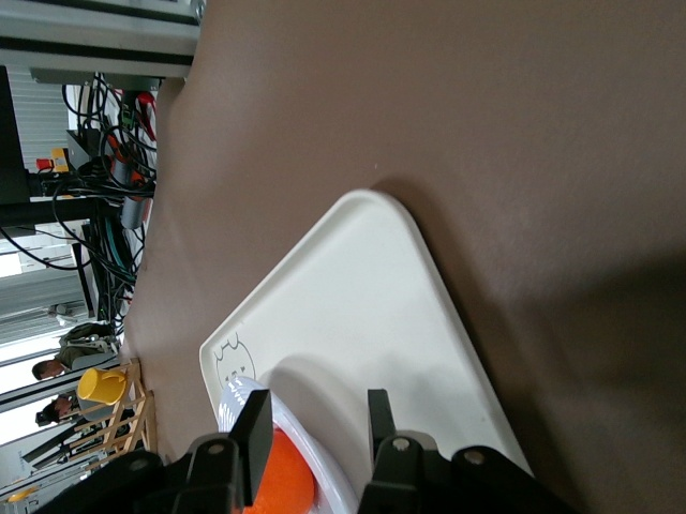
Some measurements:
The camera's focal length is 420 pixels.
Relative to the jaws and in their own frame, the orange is 0.03 m left, 0.11 m down and 0.11 m forward.
